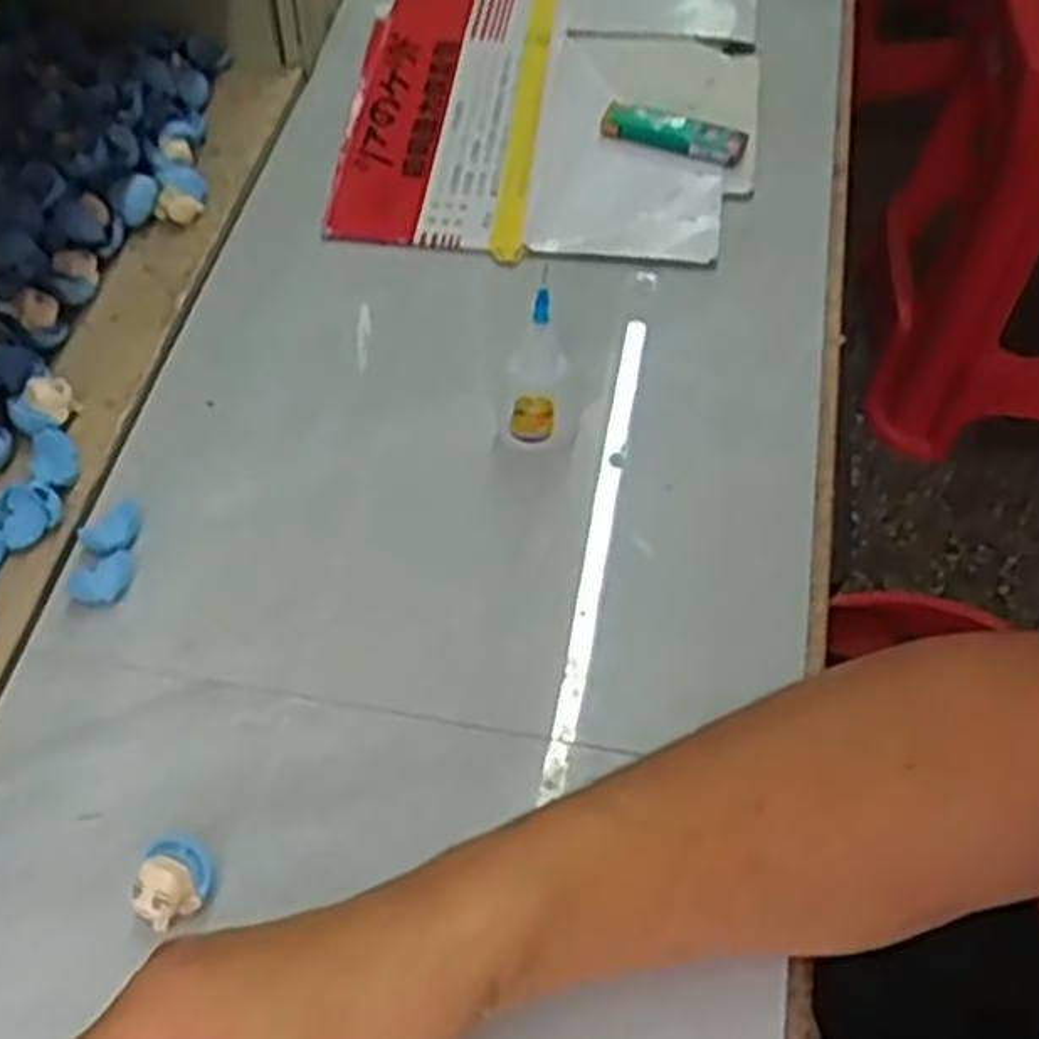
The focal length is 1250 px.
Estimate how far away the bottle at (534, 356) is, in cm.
53.7
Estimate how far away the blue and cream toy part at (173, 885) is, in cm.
43.9
